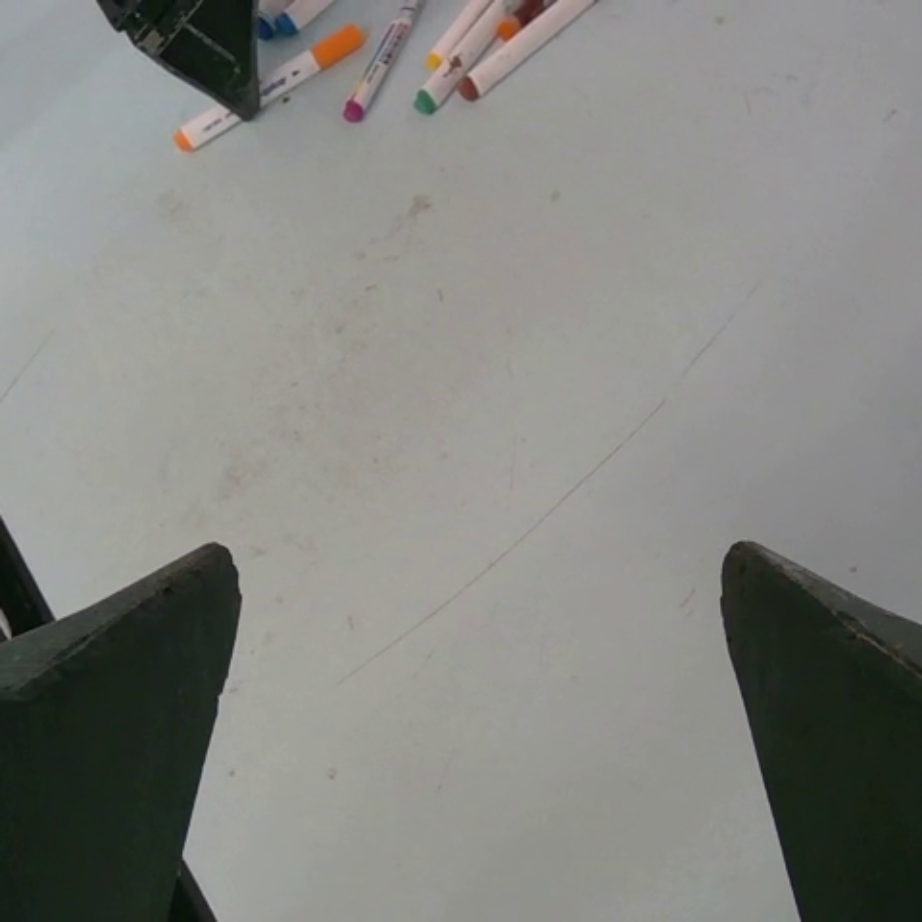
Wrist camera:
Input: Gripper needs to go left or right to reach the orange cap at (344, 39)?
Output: Left
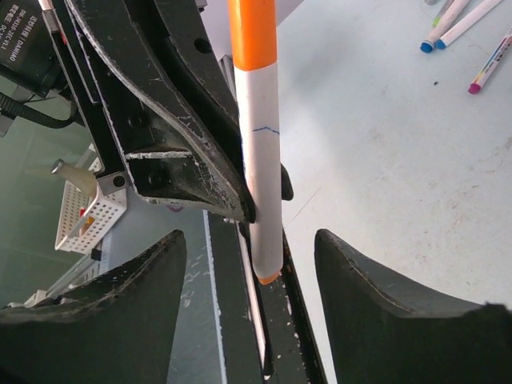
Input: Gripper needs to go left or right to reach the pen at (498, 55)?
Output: Right
